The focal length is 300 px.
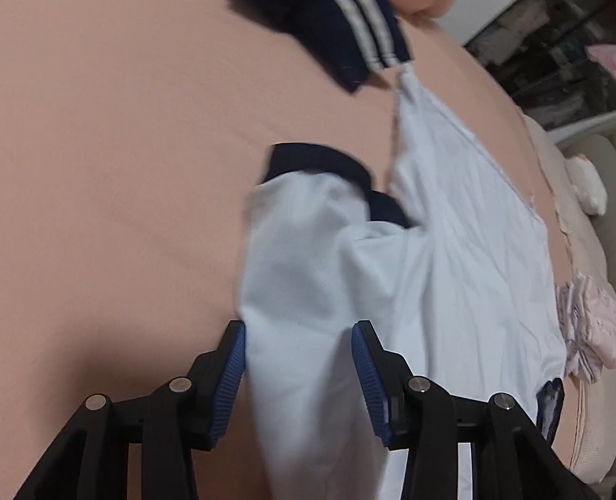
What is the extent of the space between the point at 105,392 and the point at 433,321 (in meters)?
0.170

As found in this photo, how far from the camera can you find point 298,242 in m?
0.131

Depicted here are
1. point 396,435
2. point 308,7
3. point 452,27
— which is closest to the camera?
point 396,435

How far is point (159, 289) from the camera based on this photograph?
106 millimetres

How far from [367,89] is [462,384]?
25.6 cm

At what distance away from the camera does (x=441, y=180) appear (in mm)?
239

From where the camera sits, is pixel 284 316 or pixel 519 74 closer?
pixel 284 316

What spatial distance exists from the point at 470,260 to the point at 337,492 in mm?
198

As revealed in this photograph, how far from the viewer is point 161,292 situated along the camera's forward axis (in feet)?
0.348

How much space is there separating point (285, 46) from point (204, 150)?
148 mm

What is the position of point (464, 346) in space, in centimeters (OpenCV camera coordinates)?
(10.8, 6.5, 17.8)

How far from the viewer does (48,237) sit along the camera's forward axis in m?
0.087

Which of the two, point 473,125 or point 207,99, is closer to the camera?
point 207,99

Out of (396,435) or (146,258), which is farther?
(146,258)

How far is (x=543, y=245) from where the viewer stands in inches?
15.23

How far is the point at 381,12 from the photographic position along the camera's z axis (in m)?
0.211

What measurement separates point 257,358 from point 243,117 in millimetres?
130

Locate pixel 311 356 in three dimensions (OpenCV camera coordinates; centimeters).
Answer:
(0.2, 4.4, 11.8)

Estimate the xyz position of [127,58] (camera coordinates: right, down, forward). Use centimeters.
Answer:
(-11.1, -12.1, 13.2)

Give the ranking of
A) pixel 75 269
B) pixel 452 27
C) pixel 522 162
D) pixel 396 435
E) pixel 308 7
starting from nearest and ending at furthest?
pixel 396 435
pixel 75 269
pixel 308 7
pixel 522 162
pixel 452 27

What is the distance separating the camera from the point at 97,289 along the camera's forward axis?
0.092 m

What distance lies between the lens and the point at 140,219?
4.36 inches

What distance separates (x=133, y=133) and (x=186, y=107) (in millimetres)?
34
